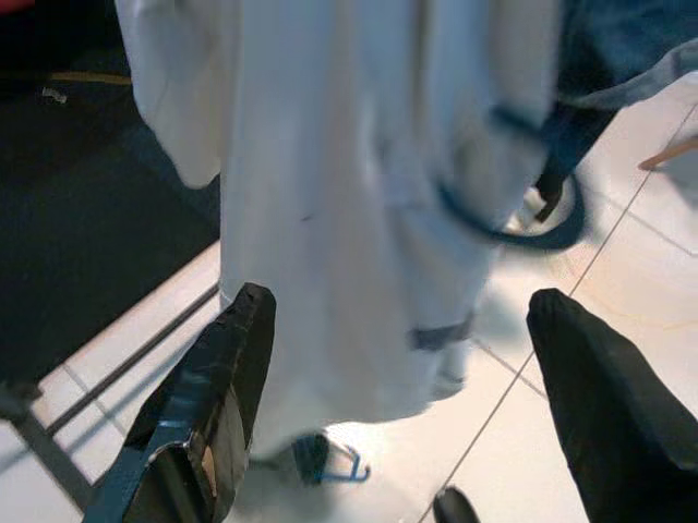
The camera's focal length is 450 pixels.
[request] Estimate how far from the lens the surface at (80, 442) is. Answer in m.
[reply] 0.717 metres.
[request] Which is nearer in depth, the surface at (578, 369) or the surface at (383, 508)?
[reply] The surface at (578, 369).
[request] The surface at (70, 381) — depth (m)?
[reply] 0.772 metres.
